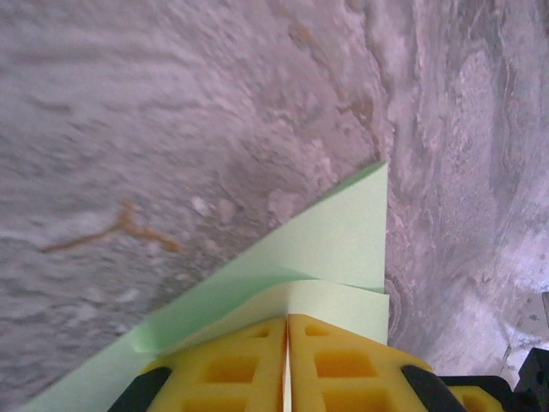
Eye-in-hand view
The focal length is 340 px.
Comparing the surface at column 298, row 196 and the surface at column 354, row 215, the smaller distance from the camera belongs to the surface at column 298, row 196.
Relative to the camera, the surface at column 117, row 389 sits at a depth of 63 mm.
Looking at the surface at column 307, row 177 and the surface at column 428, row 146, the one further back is the surface at column 428, row 146.
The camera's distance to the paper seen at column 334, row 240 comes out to 98 mm.
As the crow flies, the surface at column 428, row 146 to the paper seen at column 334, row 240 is 53 mm.
